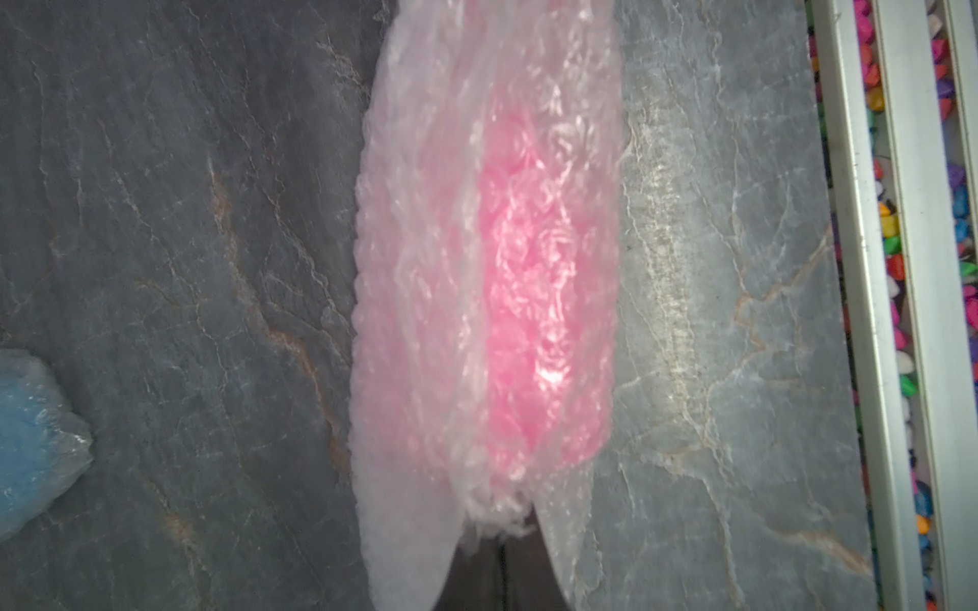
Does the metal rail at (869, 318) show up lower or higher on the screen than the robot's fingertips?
Higher
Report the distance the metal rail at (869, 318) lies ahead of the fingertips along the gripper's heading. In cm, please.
7.5 centimetres
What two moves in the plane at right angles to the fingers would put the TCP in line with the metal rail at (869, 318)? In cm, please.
Right by 17.2 centimetres / up by 1.1 centimetres
